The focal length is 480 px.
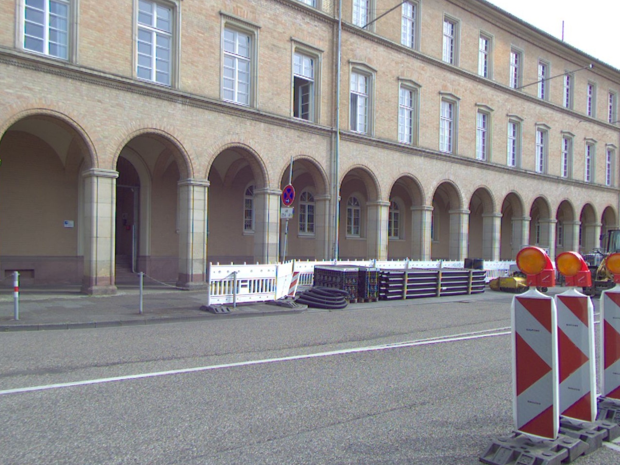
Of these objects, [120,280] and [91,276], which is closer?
[91,276]

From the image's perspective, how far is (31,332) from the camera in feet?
25.2

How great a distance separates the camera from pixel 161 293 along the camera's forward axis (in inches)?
507

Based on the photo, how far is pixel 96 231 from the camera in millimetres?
12977

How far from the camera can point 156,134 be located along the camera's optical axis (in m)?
14.8

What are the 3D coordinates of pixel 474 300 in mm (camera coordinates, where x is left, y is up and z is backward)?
(-5079, -2046, -15587)

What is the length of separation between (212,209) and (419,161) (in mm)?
10059

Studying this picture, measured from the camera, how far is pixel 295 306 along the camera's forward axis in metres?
12.4

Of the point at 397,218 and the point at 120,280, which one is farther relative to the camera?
the point at 397,218

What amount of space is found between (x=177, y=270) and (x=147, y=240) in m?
2.71

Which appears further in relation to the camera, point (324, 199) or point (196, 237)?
point (324, 199)

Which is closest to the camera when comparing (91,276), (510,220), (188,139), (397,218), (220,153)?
(91,276)

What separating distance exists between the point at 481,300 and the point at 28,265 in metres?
14.4

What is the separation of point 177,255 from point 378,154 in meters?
10.2

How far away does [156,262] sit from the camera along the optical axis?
17464 millimetres

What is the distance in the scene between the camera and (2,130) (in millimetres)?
13965

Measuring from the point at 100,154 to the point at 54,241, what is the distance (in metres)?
3.96

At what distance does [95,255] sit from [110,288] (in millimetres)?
1000

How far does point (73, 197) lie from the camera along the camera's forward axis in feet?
50.7

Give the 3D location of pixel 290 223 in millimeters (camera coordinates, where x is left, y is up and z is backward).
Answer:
(919, 381, -22081)

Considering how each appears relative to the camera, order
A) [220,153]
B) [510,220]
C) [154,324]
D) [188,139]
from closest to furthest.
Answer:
[154,324] < [188,139] < [220,153] < [510,220]

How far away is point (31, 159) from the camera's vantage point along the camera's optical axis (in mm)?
14572

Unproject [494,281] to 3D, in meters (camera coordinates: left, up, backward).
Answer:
(-7.82, -2.04, -21.42)
